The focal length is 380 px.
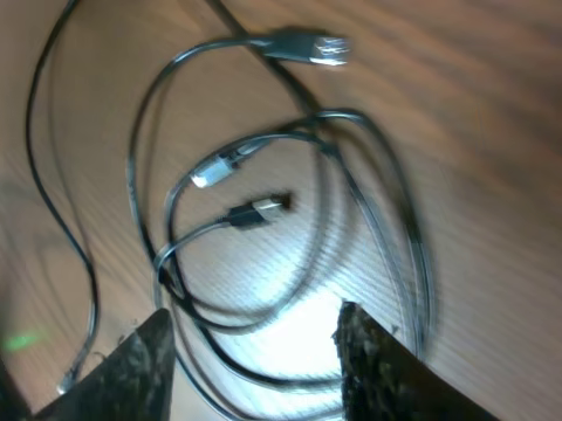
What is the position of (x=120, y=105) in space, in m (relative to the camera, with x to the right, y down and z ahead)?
(-0.114, -0.074, 0.260)

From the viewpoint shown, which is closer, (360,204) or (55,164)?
(360,204)

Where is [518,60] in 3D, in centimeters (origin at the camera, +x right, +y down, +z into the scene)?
(9.4, -6.0, 15.9)

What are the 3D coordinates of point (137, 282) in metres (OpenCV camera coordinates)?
(-0.103, 0.052, 0.263)

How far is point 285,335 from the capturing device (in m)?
0.214

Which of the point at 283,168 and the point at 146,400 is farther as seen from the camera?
the point at 283,168

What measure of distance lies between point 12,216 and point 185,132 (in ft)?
0.732

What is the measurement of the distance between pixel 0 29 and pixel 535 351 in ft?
1.489

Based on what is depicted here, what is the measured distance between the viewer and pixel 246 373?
0.227 m

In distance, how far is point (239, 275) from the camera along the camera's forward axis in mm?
224

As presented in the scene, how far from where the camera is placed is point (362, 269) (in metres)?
0.192

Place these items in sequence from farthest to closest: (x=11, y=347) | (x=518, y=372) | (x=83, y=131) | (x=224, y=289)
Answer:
(x=11, y=347) > (x=83, y=131) > (x=224, y=289) > (x=518, y=372)

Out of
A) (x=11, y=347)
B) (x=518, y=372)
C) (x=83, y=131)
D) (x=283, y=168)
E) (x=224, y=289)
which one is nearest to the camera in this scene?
(x=518, y=372)

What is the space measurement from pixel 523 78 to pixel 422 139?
4.3cm

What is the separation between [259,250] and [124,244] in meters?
0.113

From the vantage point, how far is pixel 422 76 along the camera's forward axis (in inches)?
6.87

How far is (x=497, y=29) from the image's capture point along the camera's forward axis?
161 millimetres

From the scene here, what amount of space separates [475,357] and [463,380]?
13 millimetres

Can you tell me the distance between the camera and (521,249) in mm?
163

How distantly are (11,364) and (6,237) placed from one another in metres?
0.127

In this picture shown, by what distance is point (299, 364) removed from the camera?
21.1 cm

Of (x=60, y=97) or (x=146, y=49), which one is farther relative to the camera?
(x=60, y=97)

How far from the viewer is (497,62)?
0.162m
